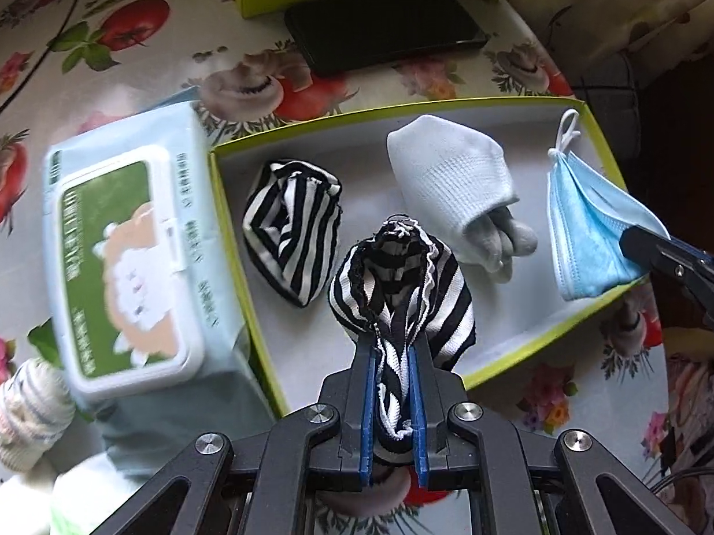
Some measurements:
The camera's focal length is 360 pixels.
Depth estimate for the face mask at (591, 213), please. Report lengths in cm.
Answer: 17.3 centimeters
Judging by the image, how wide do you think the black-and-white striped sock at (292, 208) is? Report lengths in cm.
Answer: 4.9 centimeters
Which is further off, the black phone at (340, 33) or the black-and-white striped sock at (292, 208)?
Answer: the black phone
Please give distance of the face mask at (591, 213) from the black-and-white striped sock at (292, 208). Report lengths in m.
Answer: 0.157 meters
